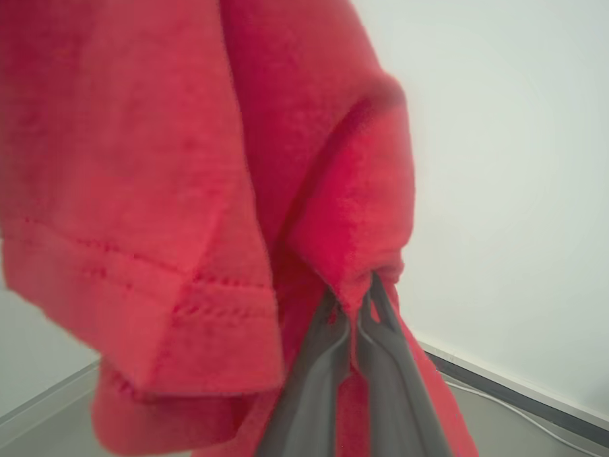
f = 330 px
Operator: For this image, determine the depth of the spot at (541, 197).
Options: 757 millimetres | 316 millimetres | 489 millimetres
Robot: 489 millimetres
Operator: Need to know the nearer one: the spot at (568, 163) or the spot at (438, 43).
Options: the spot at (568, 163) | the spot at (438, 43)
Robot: the spot at (568, 163)
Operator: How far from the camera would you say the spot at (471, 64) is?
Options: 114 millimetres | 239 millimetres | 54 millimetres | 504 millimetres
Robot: 504 millimetres
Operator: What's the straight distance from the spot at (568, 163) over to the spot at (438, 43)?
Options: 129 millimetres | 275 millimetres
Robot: 275 millimetres
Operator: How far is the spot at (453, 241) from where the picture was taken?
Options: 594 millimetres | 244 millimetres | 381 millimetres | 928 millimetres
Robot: 594 millimetres
